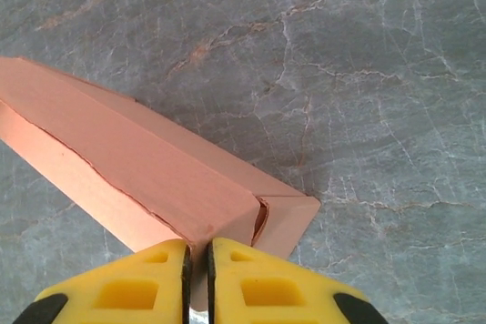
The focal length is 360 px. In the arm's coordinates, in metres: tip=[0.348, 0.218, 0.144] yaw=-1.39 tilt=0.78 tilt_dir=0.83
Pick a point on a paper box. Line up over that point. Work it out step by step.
Paper box: pixel (151, 180)
Spot straight below the gripper: (199, 254)
Offset right in the picture ≈ -0.017 m
Offset up in the picture ≈ 0.018 m
Picture right, in the arm's axes = (cos(yaw), sin(yaw)) = (cos(-1.39), sin(-1.39)) = (0.180, -0.984)
Picture up, in the arm's axes = (-sin(yaw), cos(yaw)) = (0.984, 0.180)
Move = offset right × picture right + offset up × picture up = -0.017 × (0.180, -0.984) + 0.018 × (0.984, 0.180) = (0.015, 0.020) m
New position = tip + move = (0.348, 0.218) + (0.015, 0.020) = (0.363, 0.238) m
Distance to move = √(0.015² + 0.020²) = 0.025 m
Lined up already (within 0.02 m)? 0.025 ≥ 0.02, so no
